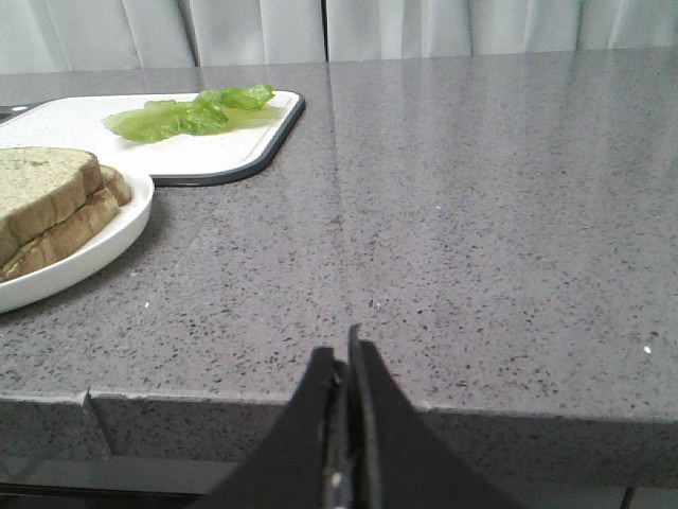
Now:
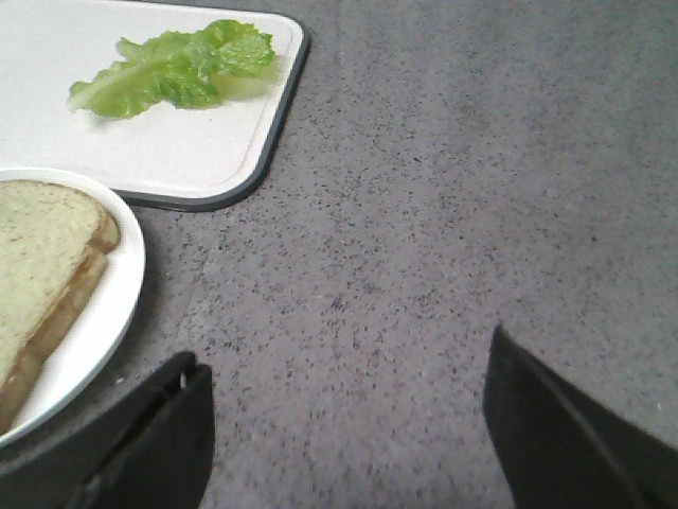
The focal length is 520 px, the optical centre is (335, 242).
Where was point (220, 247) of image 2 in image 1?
[229, 201]
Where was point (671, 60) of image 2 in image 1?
[611, 88]
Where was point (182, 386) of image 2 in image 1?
on the gripper
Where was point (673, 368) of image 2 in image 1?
[656, 232]
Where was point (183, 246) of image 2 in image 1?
[196, 203]
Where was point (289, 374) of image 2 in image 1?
[292, 261]
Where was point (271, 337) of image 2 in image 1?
[275, 242]
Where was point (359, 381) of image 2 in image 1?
[358, 260]
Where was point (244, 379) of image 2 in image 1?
[250, 264]
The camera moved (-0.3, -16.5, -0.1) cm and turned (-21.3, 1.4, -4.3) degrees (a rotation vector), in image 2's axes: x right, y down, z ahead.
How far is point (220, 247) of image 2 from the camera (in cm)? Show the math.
In image 1: (229, 201)
Lens distortion: small
With the camera's turn undone = (229, 201) rotated by (21.3, -1.4, 4.3) degrees = (215, -20)
Parallax in y = -20 - 247 = -267 px
Pixels from centre = -20 - 242 = -262 px
Depth = (focal length × move down - pixels from centre × move ahead) / parallax = (520 × (-16.5) - (-262) × (-0.1)) / (-267) = (-8580 - 26.2) / (-267) = -8606.2 / (-267) = 32.2 cm
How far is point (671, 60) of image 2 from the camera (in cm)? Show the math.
In image 1: (611, 88)
Lens distortion: small
With the camera's turn undone = (611, 88) rotated by (21.3, -1.4, 4.3) degrees = (669, -129)
Parallax in y = -129 - 60 = -189 px
Pixels from centre = -129 - 242 = -371 px
Depth = (focal length × move down - pixels from centre × move ahead) / parallax = (520 × (-16.5) - (-371) × (-0.1)) / (-189) = (-8580 - 37.1) / (-189) = -8617.1 / (-189) = 45.6 cm
